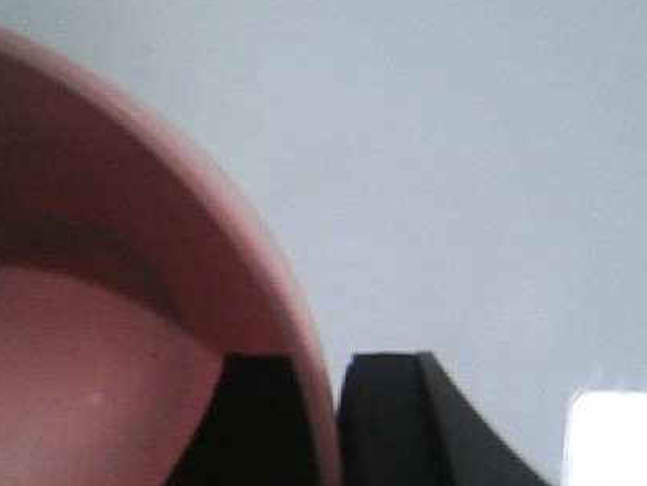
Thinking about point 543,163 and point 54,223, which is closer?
point 54,223

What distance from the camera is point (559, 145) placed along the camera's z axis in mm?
368

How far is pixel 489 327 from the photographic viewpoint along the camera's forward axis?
0.359 m

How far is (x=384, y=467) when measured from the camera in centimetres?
8.7

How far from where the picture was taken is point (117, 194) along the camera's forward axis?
0.562 feet

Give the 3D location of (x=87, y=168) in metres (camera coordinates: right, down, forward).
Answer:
(-0.050, -0.016, 0.165)

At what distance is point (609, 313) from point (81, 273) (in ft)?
0.930

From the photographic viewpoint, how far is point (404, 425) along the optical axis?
3.73 inches

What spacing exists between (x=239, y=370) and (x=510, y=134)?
280 mm

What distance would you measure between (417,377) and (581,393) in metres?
0.299

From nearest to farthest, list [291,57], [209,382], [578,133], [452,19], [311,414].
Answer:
1. [311,414]
2. [209,382]
3. [291,57]
4. [452,19]
5. [578,133]

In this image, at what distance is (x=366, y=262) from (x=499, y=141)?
3.37 inches

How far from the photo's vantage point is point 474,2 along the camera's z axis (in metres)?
0.348

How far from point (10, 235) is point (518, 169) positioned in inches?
9.79

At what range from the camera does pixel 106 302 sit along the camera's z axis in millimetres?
177

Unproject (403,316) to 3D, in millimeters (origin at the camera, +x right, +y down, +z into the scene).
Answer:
(35, 32, 343)

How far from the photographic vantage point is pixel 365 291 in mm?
336

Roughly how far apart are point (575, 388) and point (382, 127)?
6.19 inches

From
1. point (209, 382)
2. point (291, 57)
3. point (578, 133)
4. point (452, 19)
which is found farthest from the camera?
point (578, 133)

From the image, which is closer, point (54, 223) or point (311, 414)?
point (311, 414)

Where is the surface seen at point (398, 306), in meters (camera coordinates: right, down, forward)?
(0.033, 0.028, 0.342)

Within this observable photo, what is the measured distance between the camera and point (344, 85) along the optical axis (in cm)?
32.8

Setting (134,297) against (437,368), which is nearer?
(437,368)
